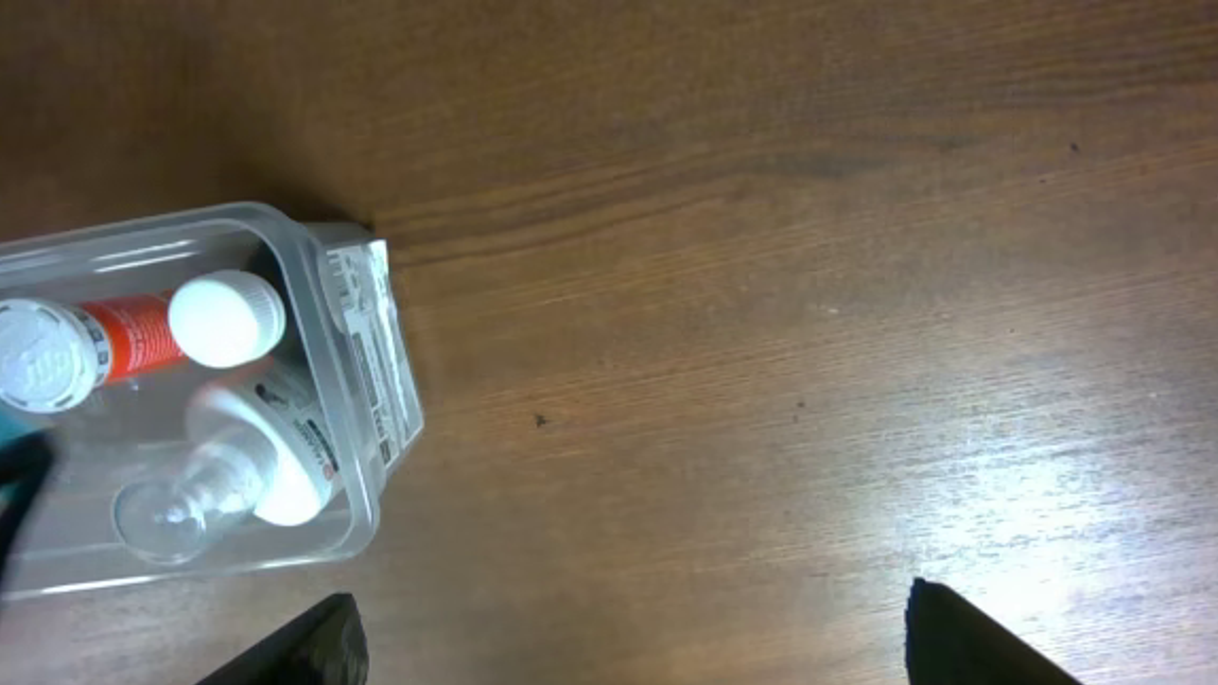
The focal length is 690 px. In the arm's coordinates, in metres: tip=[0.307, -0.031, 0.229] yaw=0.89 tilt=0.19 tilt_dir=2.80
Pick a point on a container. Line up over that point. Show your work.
Container: pixel (3, 278)
Spot straight below the gripper: (641, 326)
Offset right in the picture ≈ -0.235 m
Offset up in the picture ≈ 0.028 m
Picture right, in the arm's axes = (cos(yaw), sin(yaw)) = (cos(0.89), sin(0.89)) = (0.629, 0.777)
Picture up, in the arm's axes = (-sin(yaw), cos(yaw)) = (-0.777, 0.629)
Move = offset right * picture right + offset up * picture up = -0.235 * (0.629, 0.777) + 0.028 * (-0.777, 0.629) = (-0.170, -0.165) m
Target = tip + move = (0.307, -0.031) + (-0.170, -0.165) = (0.137, -0.196) m
Length of the move = sqrt((-0.170)^2 + (-0.165)^2) = 0.237 m
Lined up before moving (within 0.02 m)? 0.237 >= 0.02, so no
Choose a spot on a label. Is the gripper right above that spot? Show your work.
Label: pixel (355, 261)
Spot straight below the gripper: (641, 326)
Offset right in the picture ≈ -0.120 m
Offset up in the picture ≈ 0.031 m
Picture right, in the arm's axes = (cos(yaw), sin(yaw)) = (cos(0.89), sin(0.89)) = (0.629, 0.777)
Picture up, in the arm's axes = (-sin(yaw), cos(yaw)) = (-0.777, 0.629)
Move = offset right * picture right + offset up * picture up = -0.120 * (0.629, 0.777) + 0.031 * (-0.777, 0.629) = (-0.100, -0.074) m
Target = tip + move = (0.307, -0.031) + (-0.100, -0.074) = (0.207, -0.105) m
Length of the move = sqrt((-0.100)^2 + (-0.074)^2) = 0.124 m
Lined up (within 0.02 m)? 0.124 >= 0.02, so no
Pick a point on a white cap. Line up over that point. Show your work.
White cap: pixel (228, 319)
Spot straight below the gripper: (641, 326)
Offset right in the picture ≈ -0.131 m
Offset up in the picture ≈ 0.020 m
Picture right, in the arm's axes = (cos(yaw), sin(yaw)) = (cos(0.89), sin(0.89)) = (0.629, 0.777)
Picture up, in the arm's axes = (-sin(yaw), cos(yaw)) = (-0.777, 0.629)
Move = offset right * picture right + offset up * picture up = -0.131 * (0.629, 0.777) + 0.020 * (-0.777, 0.629) = (-0.098, -0.089) m
Target = tip + move = (0.307, -0.031) + (-0.098, -0.089) = (0.209, -0.120) m
Length of the move = sqrt((-0.098)^2 + (-0.089)^2) = 0.132 m
Lined up before moving (within 0.02 m)? 0.132 >= 0.02, so no
